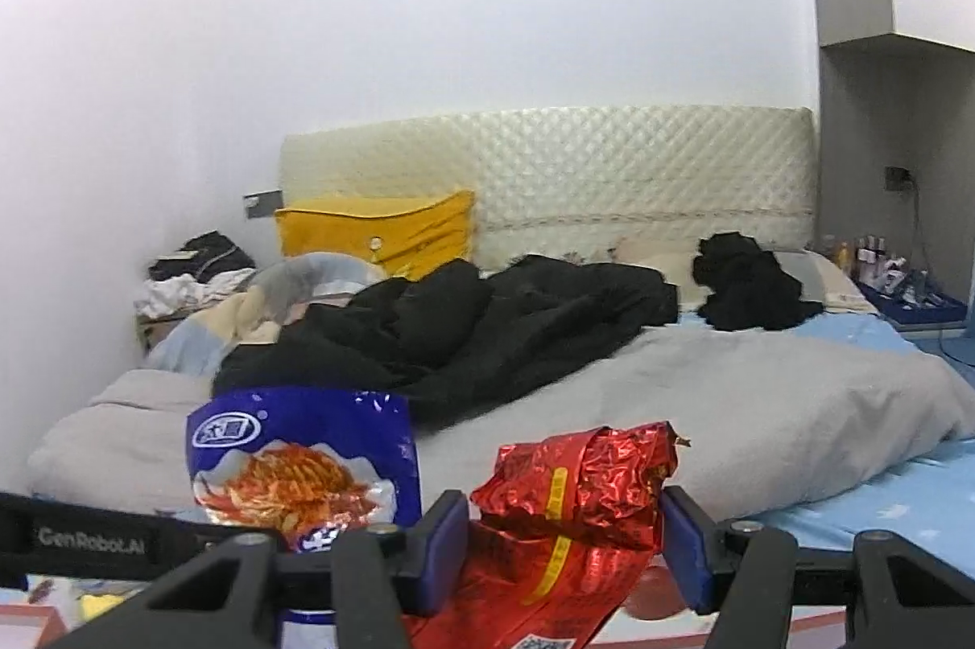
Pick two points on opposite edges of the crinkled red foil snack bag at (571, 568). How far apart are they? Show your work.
Actual size ≈ 3.8 cm
Endpoints: (481, 510), (622, 601)
Apparent size = √((622 − 481)² + (601 − 510)²) = 168 px
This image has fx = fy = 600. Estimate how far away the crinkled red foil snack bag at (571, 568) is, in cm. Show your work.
Distance from the camera = focal length × actual size ÷ apparent size = 600 × 3.8 ÷ 168 = 13.6 cm
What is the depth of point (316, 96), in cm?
180.8
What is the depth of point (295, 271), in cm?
141.0
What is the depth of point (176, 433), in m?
0.76
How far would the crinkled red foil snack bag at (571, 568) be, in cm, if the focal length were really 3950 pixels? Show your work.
Distance from the camera = focal length × actual size ÷ apparent size = 3950 × 3.8 ÷ 168 = 89.3 cm
